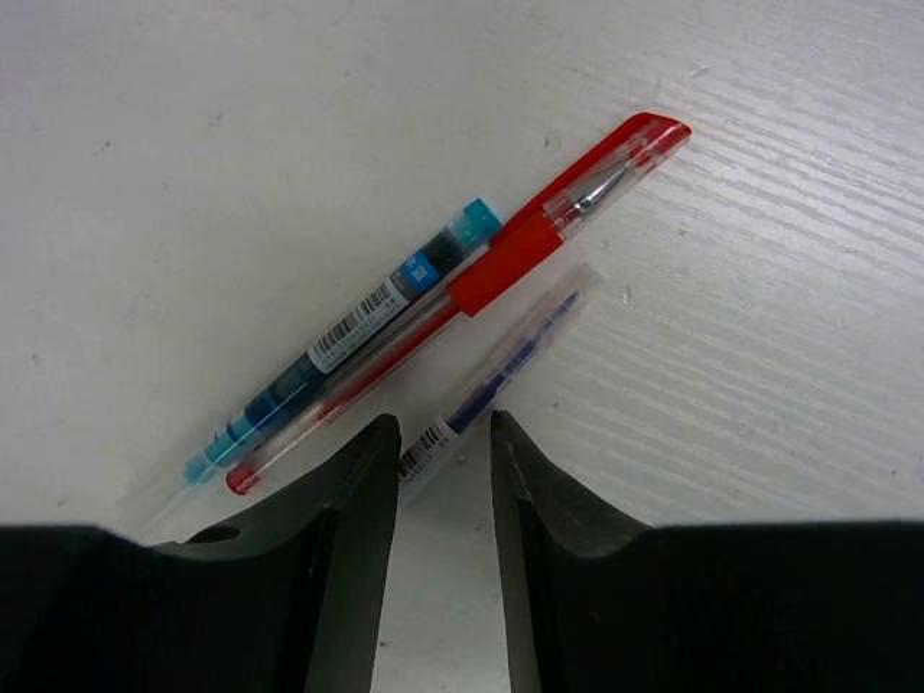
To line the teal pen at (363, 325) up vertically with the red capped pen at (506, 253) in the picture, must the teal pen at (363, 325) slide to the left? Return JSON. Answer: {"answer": "no"}
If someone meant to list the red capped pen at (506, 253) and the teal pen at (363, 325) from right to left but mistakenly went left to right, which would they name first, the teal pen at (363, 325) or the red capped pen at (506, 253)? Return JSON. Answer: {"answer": "the teal pen"}
